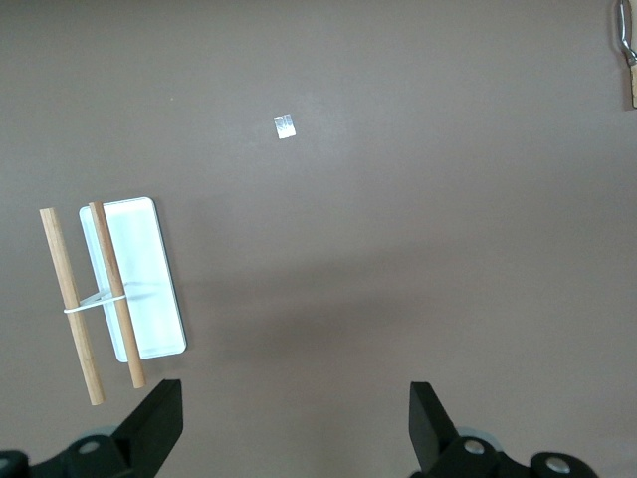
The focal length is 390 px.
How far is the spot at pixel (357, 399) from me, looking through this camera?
Depth: 613 mm.
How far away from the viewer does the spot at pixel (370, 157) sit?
558 mm, roughly.
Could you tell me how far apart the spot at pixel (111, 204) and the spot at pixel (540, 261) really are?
approx 646 mm
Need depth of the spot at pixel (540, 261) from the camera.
588 mm or so.
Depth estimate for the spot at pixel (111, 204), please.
Depth: 554 mm.
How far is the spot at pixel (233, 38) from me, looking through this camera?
I'd estimate 528 mm.
